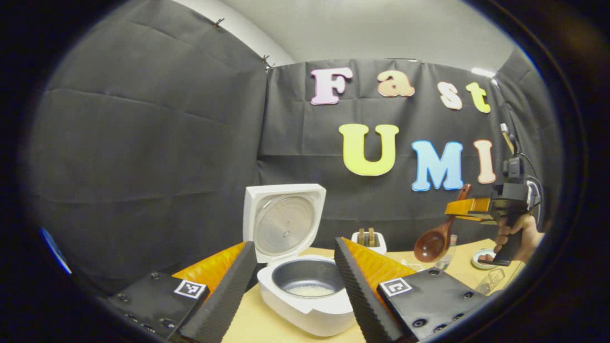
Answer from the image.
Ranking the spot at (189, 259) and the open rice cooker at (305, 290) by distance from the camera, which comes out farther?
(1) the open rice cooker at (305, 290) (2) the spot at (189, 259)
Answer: (2)
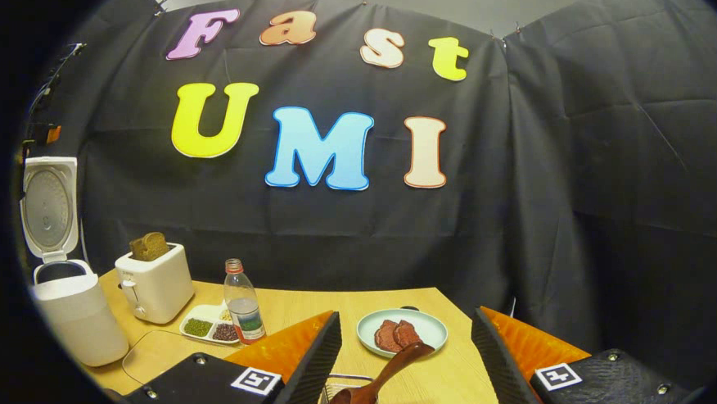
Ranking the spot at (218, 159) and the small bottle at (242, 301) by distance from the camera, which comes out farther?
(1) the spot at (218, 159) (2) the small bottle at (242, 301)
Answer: (1)
